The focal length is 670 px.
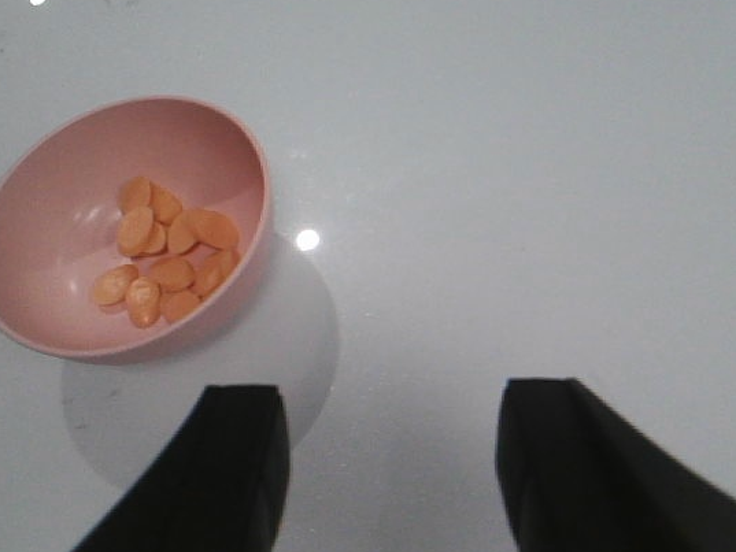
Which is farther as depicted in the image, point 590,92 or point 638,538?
point 590,92

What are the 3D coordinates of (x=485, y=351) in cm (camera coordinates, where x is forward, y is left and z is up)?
(30.5, -5.3, -3.4)

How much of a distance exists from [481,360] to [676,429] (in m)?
0.08

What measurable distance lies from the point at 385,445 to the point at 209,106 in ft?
0.57

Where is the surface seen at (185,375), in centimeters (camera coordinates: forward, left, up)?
(32.0, 8.5, -4.7)

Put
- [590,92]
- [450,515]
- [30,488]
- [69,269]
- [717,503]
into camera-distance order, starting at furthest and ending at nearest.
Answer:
[590,92], [69,269], [30,488], [450,515], [717,503]

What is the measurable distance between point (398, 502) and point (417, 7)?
289mm

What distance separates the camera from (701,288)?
0.30 metres

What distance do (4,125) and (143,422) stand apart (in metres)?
0.23

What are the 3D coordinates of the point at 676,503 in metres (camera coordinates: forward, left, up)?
(0.078, -0.035, -0.026)

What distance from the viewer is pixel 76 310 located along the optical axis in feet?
1.09

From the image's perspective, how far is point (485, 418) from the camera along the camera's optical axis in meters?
0.29

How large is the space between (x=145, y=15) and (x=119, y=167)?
0.520ft

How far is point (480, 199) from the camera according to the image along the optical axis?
341mm

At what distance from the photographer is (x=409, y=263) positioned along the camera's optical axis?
1.082ft

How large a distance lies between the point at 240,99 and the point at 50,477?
0.731 ft

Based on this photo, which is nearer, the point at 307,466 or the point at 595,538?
the point at 595,538

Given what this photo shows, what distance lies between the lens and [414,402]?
300mm

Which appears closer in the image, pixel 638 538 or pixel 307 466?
pixel 638 538

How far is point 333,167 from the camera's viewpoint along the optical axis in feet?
1.19

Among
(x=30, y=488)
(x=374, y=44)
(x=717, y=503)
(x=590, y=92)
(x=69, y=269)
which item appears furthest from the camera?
(x=374, y=44)

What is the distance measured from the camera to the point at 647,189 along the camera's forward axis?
1.079ft

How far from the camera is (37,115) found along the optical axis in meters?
0.42
